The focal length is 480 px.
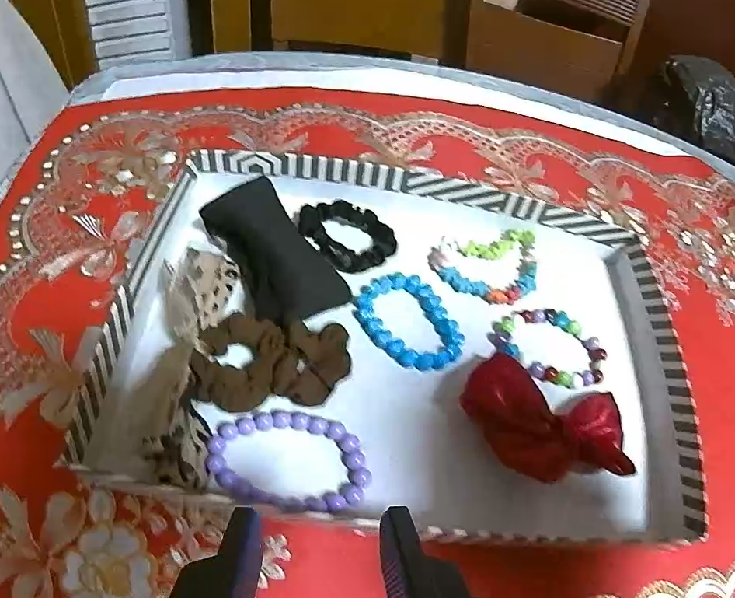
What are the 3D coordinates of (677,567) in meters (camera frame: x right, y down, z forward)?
(0.195, 0.147, 0.210)

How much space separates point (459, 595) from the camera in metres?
0.076

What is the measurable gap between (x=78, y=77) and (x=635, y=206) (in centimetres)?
111.9

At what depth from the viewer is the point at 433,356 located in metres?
0.265

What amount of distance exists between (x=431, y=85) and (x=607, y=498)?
0.440m

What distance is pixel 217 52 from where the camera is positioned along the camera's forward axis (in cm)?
92.9

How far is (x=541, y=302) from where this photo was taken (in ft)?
1.016

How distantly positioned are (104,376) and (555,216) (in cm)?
30.9

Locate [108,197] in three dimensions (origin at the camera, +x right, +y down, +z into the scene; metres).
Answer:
(-0.196, -0.088, 0.328)

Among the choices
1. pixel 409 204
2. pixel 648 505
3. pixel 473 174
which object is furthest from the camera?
pixel 473 174

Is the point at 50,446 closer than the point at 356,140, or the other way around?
the point at 50,446

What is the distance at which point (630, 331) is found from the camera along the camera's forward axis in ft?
1.013

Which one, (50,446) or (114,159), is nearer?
(50,446)

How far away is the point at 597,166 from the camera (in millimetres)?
453

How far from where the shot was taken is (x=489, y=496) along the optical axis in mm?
223

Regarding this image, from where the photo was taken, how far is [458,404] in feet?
0.830

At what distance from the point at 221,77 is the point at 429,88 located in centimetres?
22.0

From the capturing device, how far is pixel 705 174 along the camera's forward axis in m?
0.492

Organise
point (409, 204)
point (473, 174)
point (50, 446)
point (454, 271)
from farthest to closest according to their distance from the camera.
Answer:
1. point (473, 174)
2. point (409, 204)
3. point (454, 271)
4. point (50, 446)

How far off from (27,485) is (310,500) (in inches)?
6.05

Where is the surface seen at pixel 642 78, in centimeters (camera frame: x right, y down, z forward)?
(55.6, -47.4, 78.1)

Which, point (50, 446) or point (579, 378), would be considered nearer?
point (50, 446)

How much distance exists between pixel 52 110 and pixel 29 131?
7.8cm
